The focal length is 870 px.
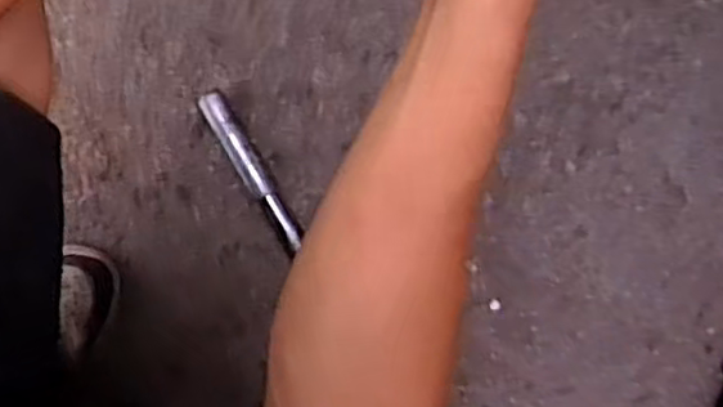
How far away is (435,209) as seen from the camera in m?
0.354

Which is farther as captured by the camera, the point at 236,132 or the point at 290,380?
the point at 236,132

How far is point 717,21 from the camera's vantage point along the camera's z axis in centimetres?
70.7

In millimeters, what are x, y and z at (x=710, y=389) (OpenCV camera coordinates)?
(278, 150, 727)

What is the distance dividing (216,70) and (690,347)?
43.8 cm

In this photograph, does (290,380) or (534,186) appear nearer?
(290,380)

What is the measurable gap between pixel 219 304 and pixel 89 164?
6.06 inches

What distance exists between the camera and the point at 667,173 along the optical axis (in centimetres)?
71.3

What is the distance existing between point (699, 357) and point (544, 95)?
24.5 centimetres

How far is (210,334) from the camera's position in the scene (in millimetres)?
693

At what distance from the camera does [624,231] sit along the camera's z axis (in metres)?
0.715

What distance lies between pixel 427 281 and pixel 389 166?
1.99 inches

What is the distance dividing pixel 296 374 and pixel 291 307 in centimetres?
3.0

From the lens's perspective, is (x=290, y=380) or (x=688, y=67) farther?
(x=688, y=67)

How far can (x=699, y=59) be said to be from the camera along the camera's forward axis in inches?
28.03

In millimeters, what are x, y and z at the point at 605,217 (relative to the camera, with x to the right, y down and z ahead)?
(190, 12, 713)

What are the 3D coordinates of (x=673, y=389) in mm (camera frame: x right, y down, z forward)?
(248, 150, 724)

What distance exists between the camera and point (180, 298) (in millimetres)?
690

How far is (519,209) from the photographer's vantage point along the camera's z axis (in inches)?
27.96

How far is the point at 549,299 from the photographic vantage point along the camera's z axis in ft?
2.352

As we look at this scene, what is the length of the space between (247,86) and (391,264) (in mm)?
362
